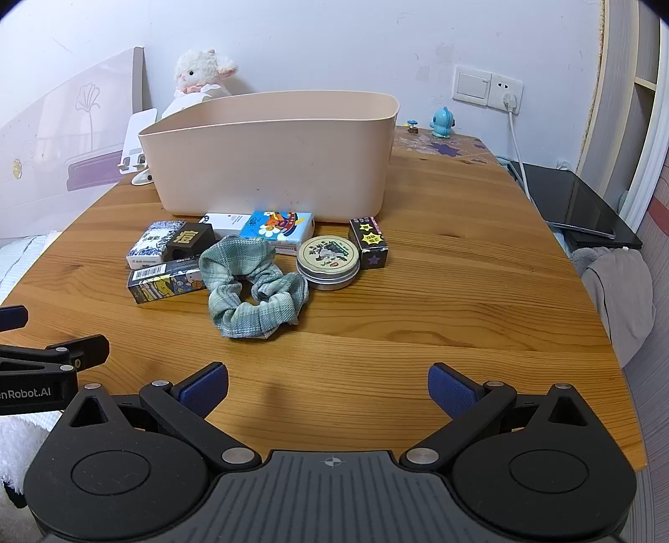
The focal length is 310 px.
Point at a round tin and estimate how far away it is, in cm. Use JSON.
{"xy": [328, 262], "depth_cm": 25.4}
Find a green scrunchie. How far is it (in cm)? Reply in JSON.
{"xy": [255, 284], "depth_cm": 23.8}
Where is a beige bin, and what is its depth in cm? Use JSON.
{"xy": [272, 155], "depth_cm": 26.6}
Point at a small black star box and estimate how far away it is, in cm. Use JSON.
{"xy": [369, 242], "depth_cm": 27.0}
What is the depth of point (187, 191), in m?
0.313
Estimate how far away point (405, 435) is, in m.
0.171
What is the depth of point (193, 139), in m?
0.260
